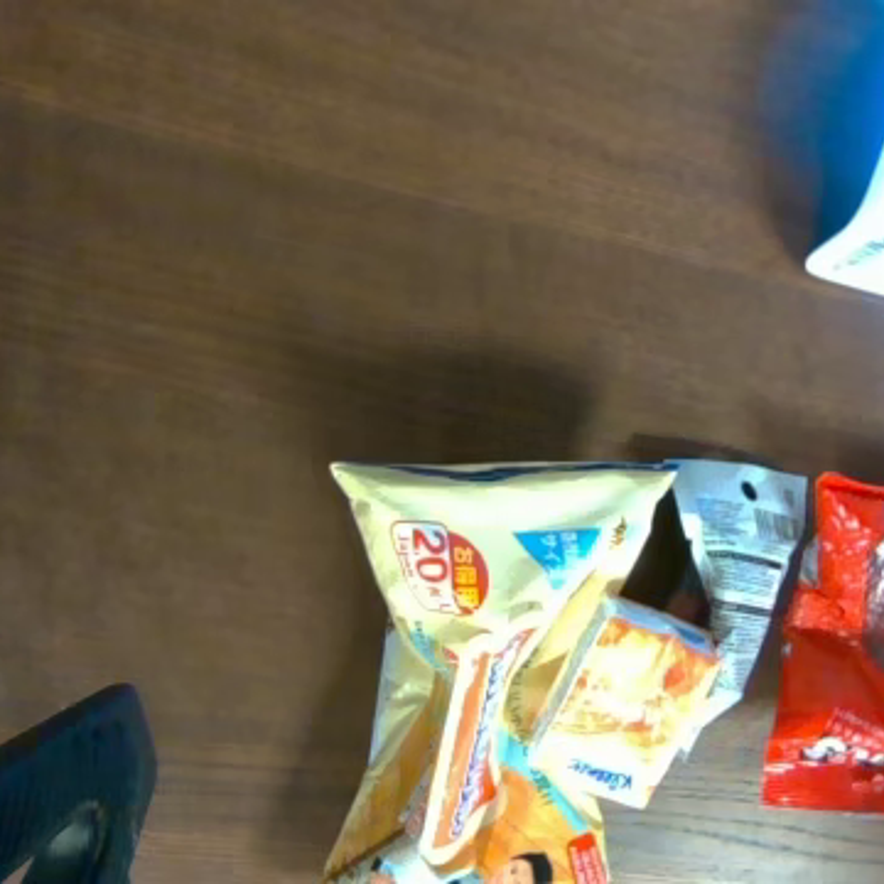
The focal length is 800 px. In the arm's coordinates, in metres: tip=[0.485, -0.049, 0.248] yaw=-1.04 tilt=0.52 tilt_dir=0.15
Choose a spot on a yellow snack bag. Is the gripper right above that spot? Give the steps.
Yellow snack bag: at (502, 543)
Spot straight below the gripper: (434, 553)
Gap right in the image ≈ 0.024 m
Gap up in the image ≈ 0.003 m
Image right, in the arm's axes = (cos(yaw), sin(yaw)) = (cos(-1.04), sin(-1.04)) = (0.506, -0.862)
Image up, in the arm's axes = (-sin(yaw), cos(yaw)) = (0.862, 0.506)
Move = gap right × image right + gap up × image up = 0.024 × (0.506, -0.862) + 0.003 × (0.862, 0.506) = (0.015, -0.019) m
New position = tip + move = (0.485, -0.049) + (0.015, -0.019) = (0.500, -0.068) m
Length of the move = √(0.015² + (-0.019)²) = 0.024 m
Lined up (within 0.02 m)? 0.024 ≥ 0.02, so no
